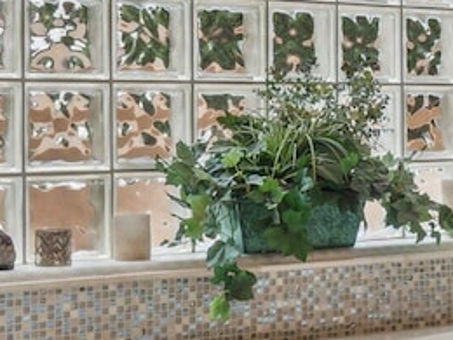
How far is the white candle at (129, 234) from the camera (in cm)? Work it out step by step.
Opposite edges: (131, 212), (131, 263)
Real span ≈ 11.5 cm
Apparent span = 263 − 212 = 51 px
Focal length ≈ 1240 px
Distance from the camera = focal length × real span / apparent span = 1240 × 11.5 / 51 = 279.6 cm
